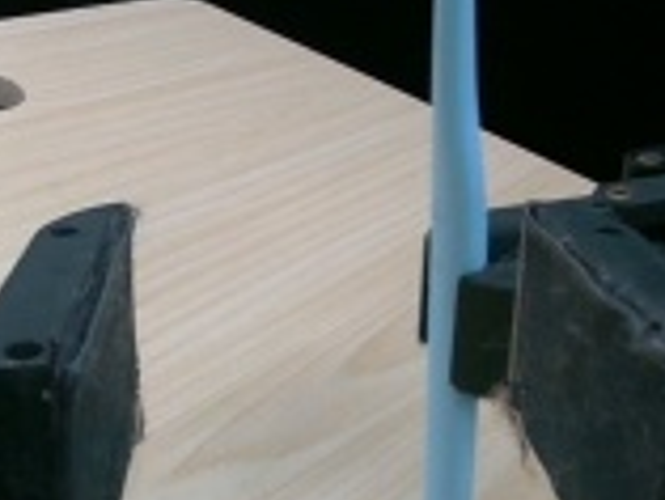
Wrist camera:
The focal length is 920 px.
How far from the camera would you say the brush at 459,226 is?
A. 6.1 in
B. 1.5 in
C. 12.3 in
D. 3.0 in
A
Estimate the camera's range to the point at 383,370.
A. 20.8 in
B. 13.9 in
B
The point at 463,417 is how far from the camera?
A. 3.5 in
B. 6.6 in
B
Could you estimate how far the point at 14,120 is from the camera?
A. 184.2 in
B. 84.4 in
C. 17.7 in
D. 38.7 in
C
